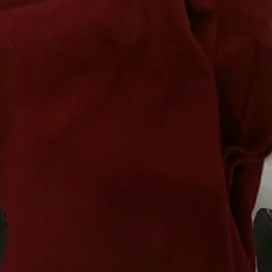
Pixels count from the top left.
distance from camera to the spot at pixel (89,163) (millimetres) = 231
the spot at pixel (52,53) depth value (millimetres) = 224
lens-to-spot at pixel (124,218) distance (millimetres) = 227
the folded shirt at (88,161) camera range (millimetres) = 231
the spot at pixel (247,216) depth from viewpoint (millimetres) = 217
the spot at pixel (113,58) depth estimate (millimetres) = 213
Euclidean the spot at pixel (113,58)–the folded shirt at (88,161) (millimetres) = 52
